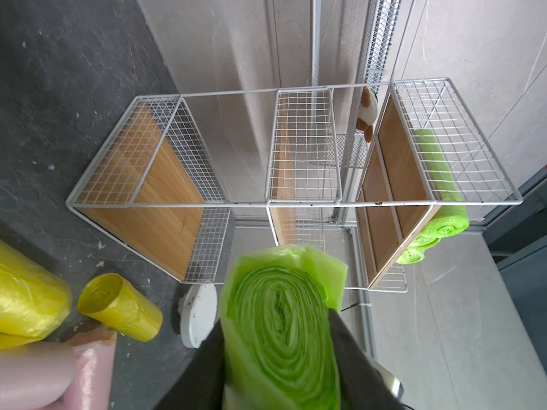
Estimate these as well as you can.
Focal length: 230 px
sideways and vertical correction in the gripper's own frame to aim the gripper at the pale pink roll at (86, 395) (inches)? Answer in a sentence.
Move the gripper 8.4 in to the left and 8.3 in down.
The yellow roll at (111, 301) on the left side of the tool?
yes
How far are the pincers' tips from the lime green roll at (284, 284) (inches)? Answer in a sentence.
That's about 0.9 in.
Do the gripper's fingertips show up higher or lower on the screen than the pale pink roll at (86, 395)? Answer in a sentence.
The gripper's fingertips are higher in the image.
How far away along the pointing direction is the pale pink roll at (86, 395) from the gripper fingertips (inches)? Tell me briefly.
Approx. 2.8 in.
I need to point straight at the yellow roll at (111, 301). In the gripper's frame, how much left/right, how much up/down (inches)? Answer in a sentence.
In the gripper's frame, pointing the fingers straight at the yellow roll at (111, 301) calls for a shift of 8.0 in to the left and 5.7 in down.
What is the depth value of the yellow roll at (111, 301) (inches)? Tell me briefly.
Somewhere near 11.0 in.
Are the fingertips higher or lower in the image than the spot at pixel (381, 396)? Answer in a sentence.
The fingertips are higher in the image.
